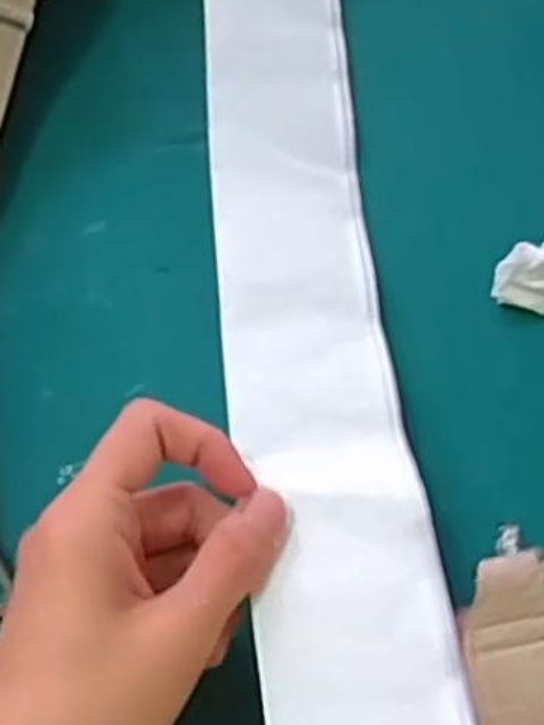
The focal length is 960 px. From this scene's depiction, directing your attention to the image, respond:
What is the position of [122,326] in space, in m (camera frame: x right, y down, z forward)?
(-0.059, -0.014, 0.383)

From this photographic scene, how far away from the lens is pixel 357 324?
1.163ft

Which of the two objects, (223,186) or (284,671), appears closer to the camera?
(284,671)

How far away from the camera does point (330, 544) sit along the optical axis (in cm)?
30.6

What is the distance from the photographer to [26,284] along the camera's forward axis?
395 millimetres

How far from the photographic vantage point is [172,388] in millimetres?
368

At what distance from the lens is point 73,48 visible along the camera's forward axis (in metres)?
0.43

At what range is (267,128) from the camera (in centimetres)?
38.8

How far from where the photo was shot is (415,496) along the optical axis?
0.31 m

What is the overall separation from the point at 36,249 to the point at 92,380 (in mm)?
66

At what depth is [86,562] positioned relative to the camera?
27.1 centimetres

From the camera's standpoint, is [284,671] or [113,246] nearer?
[284,671]

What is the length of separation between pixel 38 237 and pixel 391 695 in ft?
0.76

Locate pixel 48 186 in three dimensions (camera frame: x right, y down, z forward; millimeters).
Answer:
(-94, -75, 410)

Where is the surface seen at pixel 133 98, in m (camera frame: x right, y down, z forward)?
(-0.061, -0.116, 0.424)

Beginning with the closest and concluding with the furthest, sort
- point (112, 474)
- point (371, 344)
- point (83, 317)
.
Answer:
point (112, 474)
point (371, 344)
point (83, 317)

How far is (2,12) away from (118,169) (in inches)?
3.02

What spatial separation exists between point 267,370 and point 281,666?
10.3 centimetres

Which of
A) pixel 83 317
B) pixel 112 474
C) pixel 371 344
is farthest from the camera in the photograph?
pixel 83 317

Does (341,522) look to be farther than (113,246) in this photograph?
No

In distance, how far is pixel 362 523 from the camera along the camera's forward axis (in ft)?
1.02

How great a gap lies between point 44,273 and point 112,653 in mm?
183

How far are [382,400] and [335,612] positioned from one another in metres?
0.08
